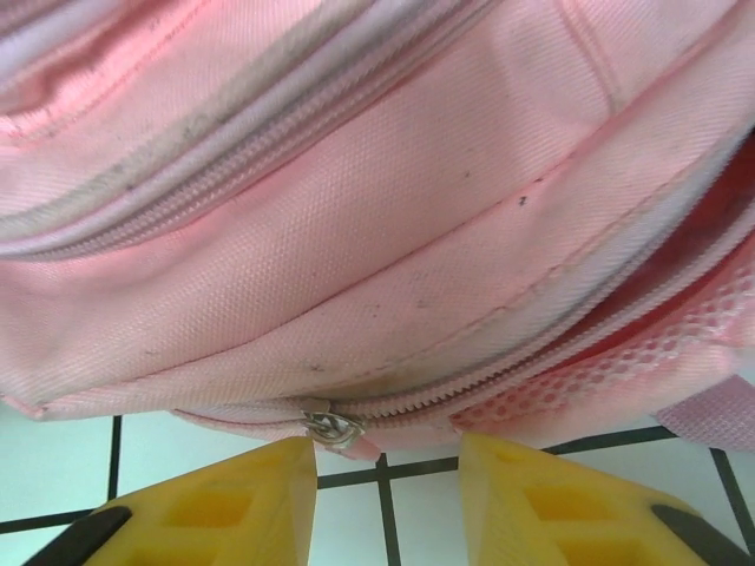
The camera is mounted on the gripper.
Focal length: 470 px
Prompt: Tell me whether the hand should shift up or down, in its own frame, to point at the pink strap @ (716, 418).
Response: down

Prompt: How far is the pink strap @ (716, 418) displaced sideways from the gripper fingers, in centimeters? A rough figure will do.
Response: right: 10 cm

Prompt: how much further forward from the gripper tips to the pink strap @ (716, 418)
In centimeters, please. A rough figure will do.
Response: ~4 cm

